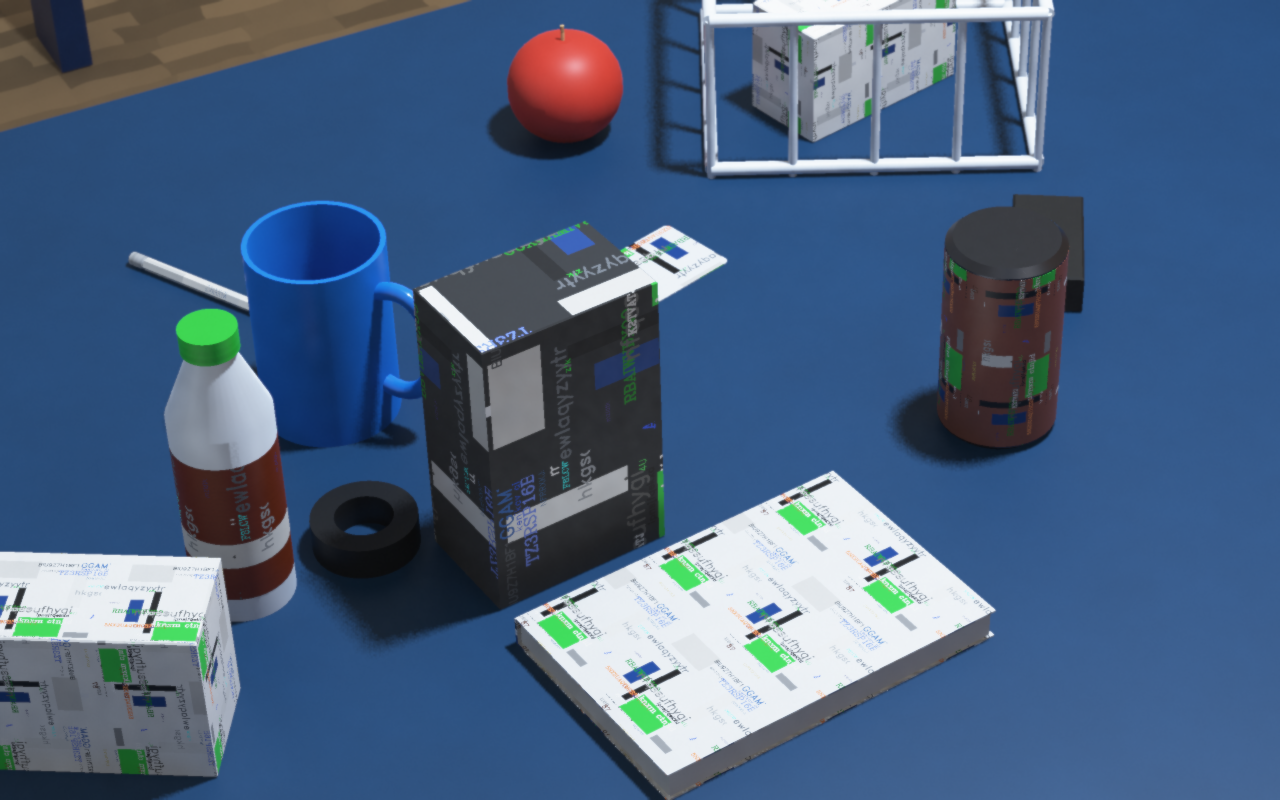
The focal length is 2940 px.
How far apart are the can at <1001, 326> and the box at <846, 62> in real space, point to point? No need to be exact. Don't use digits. Thirty-four centimetres.
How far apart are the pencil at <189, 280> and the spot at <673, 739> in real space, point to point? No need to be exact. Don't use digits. Fifty centimetres.
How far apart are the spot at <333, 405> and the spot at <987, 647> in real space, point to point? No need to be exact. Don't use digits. Thirty-nine centimetres.
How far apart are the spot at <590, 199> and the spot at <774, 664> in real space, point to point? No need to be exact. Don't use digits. Forty-five centimetres.
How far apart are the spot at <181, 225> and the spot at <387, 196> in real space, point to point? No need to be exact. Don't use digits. Thirteen centimetres.
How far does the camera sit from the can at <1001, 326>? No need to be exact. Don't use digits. One hundred fifty-six centimetres.
